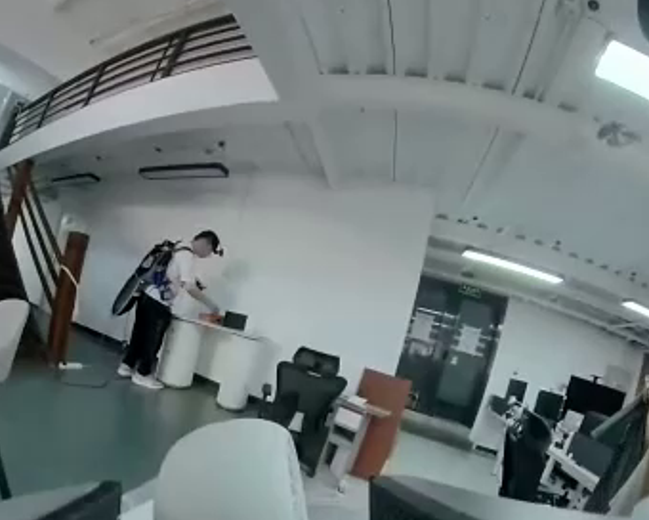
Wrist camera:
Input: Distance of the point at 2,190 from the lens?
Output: 276.9 centimetres or so.
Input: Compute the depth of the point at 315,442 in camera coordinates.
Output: Estimated at 206.7 centimetres.
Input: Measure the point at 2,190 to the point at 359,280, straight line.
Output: Looks like 526.0 centimetres.
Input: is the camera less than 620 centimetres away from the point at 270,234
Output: yes
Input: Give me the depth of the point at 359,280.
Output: Close to 282.5 centimetres.
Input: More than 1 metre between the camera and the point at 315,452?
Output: yes
